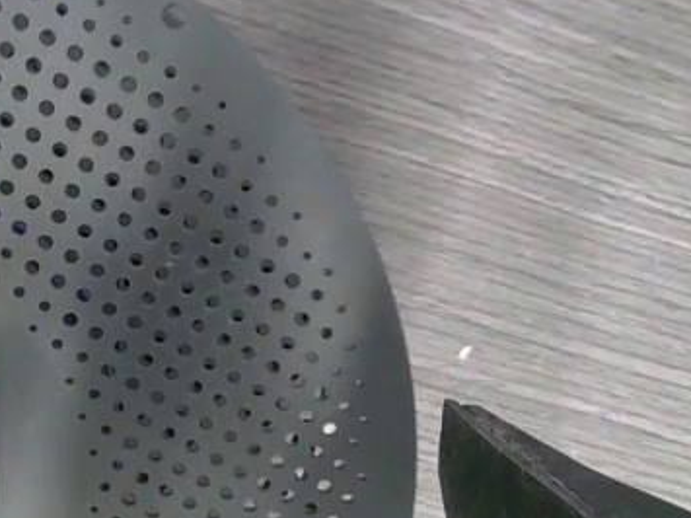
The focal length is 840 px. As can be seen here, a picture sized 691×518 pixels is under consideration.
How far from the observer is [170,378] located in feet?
0.438

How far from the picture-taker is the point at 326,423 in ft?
0.456

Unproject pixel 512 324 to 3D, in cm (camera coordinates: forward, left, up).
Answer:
(21.1, -3.9, -1.6)

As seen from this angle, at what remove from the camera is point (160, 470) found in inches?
5.33

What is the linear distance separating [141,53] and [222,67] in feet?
0.041

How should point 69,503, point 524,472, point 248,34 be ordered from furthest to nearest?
1. point 248,34
2. point 69,503
3. point 524,472

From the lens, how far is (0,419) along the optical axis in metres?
0.130

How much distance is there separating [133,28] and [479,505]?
8.8cm

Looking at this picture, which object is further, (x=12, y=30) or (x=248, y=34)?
(x=248, y=34)

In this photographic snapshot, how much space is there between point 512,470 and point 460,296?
94 mm

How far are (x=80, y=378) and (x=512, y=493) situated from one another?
0.223 ft

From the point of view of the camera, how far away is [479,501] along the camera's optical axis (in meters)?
0.129

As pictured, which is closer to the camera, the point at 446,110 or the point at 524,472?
the point at 524,472

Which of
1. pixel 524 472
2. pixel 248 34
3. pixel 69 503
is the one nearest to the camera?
pixel 524 472

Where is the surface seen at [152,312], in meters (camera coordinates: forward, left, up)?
(0.131, 0.031, -0.009)

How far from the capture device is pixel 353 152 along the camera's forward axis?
7.83 inches

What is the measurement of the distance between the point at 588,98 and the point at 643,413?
79mm

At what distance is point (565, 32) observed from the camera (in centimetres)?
20.1

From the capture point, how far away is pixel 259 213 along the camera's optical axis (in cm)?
13.2

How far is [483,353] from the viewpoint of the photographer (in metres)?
0.212

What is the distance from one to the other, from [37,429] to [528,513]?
77mm

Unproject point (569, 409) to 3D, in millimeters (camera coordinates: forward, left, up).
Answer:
(218, -54, -38)
